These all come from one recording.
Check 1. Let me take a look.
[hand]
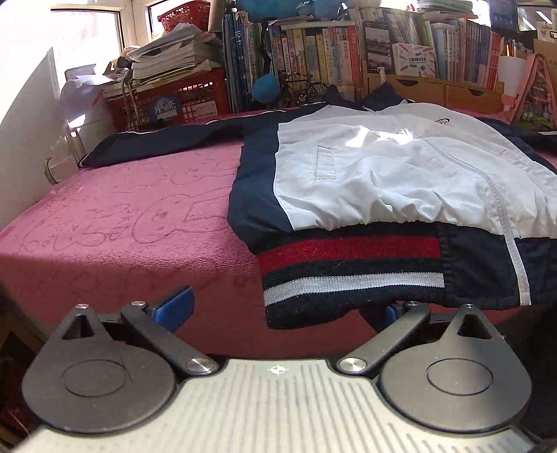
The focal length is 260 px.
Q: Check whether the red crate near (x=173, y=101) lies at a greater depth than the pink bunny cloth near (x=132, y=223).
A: Yes.
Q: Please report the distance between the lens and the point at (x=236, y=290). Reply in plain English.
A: The point at (x=236, y=290) sits about 16.9 centimetres away.
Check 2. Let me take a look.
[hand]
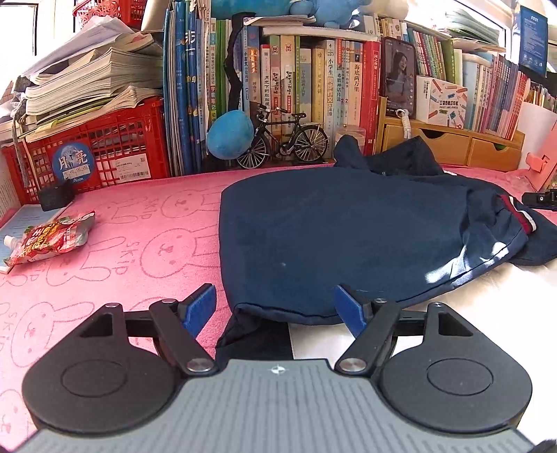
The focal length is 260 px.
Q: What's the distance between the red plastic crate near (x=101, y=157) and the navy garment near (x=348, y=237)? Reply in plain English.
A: 39.0 centimetres or so.
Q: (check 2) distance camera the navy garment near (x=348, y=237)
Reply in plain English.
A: It's 20.9 centimetres away.
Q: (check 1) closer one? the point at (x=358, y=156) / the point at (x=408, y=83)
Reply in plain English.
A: That's the point at (x=358, y=156).
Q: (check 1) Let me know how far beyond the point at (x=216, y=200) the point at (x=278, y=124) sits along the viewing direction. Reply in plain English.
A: Something like 18.2 centimetres.
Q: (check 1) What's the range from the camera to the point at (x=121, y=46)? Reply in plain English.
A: I'd say 63.9 centimetres.
